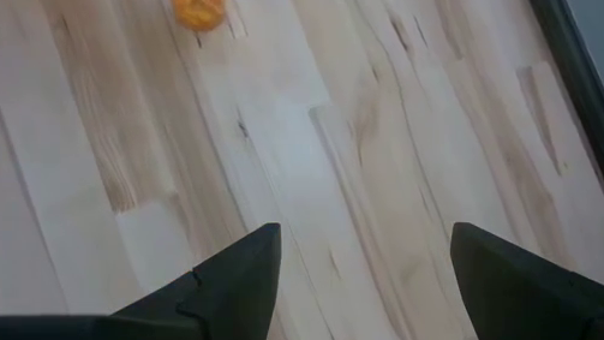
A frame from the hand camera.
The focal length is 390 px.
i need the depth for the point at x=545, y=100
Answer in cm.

34.5

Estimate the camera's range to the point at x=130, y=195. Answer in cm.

27.6

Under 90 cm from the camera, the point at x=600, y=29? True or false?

false

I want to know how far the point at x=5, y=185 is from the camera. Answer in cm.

26.5

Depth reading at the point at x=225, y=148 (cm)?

29.1

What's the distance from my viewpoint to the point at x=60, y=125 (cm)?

27.5

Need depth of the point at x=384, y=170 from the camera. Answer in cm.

30.9

